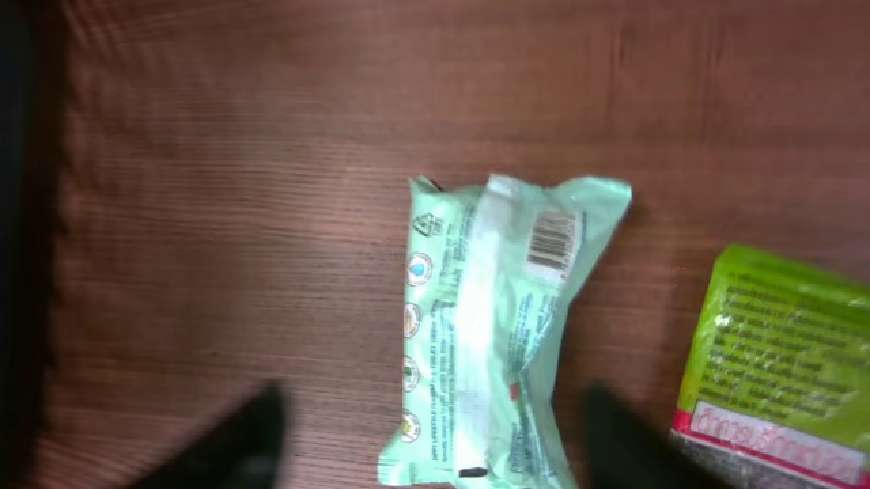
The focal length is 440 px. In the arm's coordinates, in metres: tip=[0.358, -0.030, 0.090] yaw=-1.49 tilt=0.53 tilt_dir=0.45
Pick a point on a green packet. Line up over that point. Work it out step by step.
Green packet: at (771, 420)
Going straight down, the gripper lands at: (468, 349)
Offset right in the image ≈ 0.103 m
Offset up in the image ≈ -0.024 m
Image right, in the arm's axes = (cos(yaw), sin(yaw)) = (cos(-1.49), sin(-1.49)) = (0.081, -0.997)
Image up, in the arm's axes = (-sin(yaw), cos(yaw)) = (0.997, 0.081)
Move = offset right × image right + offset up × image up = 0.103 × (0.081, -0.997) + (-0.024) × (0.997, 0.081) = (-0.016, -0.105) m
Goal = tip + move = (0.358, -0.030) + (-0.016, -0.105) = (0.342, -0.135) m
Distance to move = √((-0.016)² + (-0.105)²) = 0.106 m
Lined up to begin with (within 0.02 m)? 0.106 ≥ 0.02, so no
